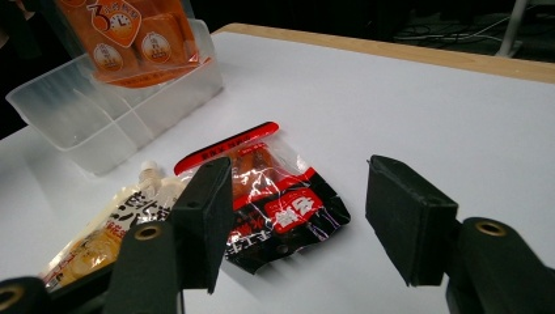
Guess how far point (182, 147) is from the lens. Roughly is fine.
Approximately 34 centimetres.

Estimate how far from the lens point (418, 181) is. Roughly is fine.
Approximately 8 centimetres.

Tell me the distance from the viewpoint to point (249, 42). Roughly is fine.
Approximately 52 centimetres.

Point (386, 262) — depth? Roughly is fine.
Approximately 19 centimetres.

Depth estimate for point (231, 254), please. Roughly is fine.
Approximately 20 centimetres.

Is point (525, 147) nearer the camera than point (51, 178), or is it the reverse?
Point (525, 147).

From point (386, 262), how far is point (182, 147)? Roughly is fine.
Approximately 25 centimetres.

